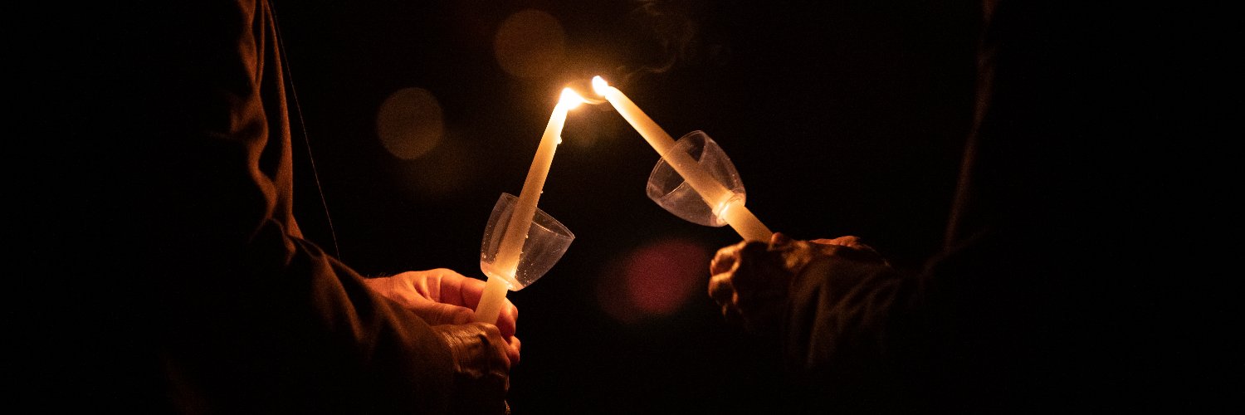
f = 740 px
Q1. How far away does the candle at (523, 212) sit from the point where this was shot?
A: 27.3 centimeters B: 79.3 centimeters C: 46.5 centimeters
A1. C: 46.5 centimeters

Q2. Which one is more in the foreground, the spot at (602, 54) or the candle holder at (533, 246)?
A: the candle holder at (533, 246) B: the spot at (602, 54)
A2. A: the candle holder at (533, 246)

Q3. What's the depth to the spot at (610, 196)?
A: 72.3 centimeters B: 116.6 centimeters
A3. A: 72.3 centimeters

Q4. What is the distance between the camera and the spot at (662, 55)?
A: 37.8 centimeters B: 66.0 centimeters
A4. B: 66.0 centimeters

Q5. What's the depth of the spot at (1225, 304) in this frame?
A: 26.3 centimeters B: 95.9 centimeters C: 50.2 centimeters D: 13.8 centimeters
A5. A: 26.3 centimeters

